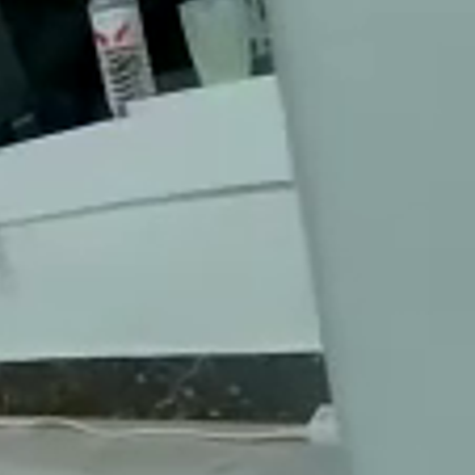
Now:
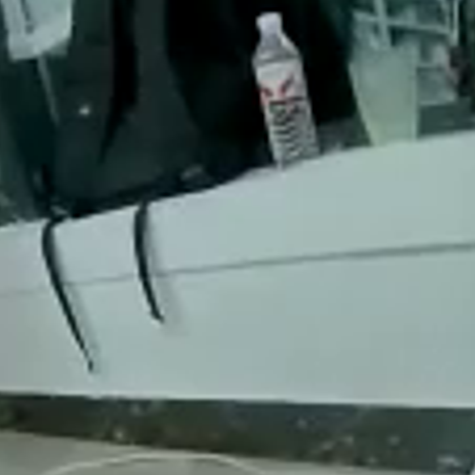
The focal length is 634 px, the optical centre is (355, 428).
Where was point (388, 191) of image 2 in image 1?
[217, 131]
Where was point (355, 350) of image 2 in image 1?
[188, 298]
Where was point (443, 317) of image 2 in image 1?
[275, 258]
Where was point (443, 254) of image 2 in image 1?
[272, 192]
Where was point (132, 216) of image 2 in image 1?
out of view
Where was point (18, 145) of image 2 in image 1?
out of view
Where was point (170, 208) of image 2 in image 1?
out of view
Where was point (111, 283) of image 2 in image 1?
out of view
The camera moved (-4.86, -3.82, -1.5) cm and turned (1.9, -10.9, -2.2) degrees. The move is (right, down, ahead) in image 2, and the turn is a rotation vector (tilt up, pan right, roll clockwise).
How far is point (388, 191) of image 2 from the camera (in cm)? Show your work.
Match in image 1: (217, 131)
Lens distortion: too large to triangulate
Depth by eye ~ 65.5 cm
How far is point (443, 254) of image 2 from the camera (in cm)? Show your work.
Match in image 1: (272, 192)
Lens distortion: too large to triangulate
Depth by eye ~ 65.8 cm
